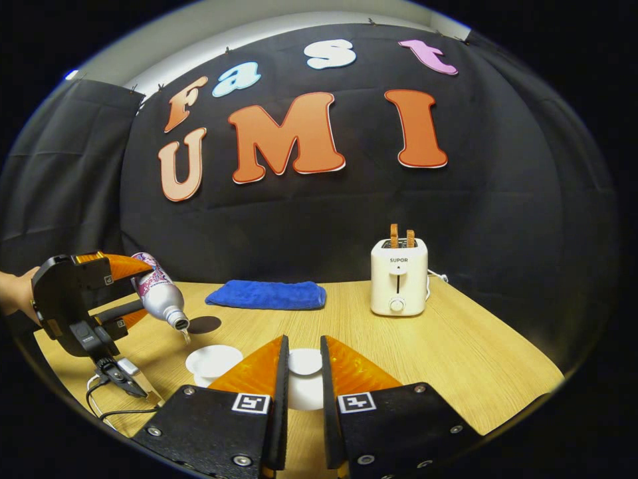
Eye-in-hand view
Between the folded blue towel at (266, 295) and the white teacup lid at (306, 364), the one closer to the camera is the white teacup lid.
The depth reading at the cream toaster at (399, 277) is 14.6 inches.
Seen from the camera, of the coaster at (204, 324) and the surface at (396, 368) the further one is the coaster at (204, 324).
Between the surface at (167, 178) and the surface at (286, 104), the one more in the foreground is the surface at (286, 104).
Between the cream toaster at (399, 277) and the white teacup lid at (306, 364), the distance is 11.9 inches.
